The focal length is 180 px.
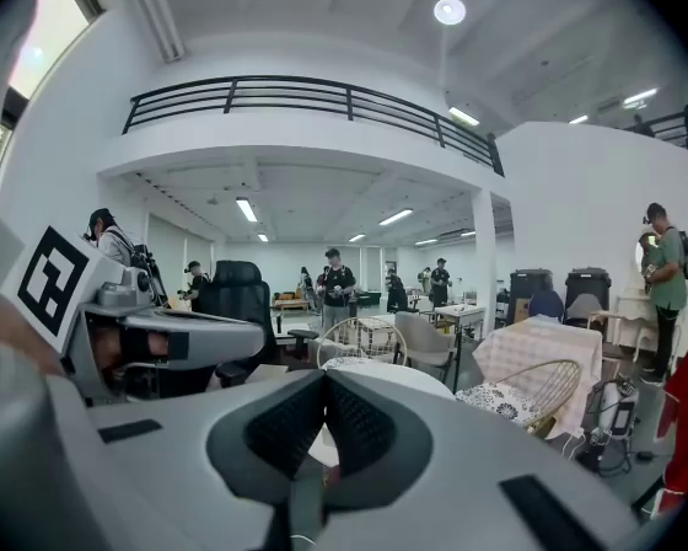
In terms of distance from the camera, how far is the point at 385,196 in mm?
3542

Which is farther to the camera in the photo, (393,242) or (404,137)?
(393,242)

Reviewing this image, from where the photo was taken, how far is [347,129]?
1761 millimetres

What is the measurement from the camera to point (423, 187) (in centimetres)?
311.4

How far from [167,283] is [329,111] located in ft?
14.161

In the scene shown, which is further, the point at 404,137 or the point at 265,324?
the point at 404,137

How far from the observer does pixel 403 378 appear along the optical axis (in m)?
0.607

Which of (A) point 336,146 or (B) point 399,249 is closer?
(A) point 336,146

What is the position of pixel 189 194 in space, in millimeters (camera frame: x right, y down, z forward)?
(-2834, -1530, 2656)

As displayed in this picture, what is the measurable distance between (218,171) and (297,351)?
271.2 centimetres

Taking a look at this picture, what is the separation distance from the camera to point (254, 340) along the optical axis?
0.129m

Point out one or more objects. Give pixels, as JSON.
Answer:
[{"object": "table", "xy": [388, 376]}]

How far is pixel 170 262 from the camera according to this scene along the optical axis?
3084mm

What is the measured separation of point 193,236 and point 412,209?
5.471 meters

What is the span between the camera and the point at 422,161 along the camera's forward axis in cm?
207.1

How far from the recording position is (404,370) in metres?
0.659

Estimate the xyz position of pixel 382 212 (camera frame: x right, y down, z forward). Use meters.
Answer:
(0.966, -1.568, 4.461)

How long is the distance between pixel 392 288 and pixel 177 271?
500.3 centimetres
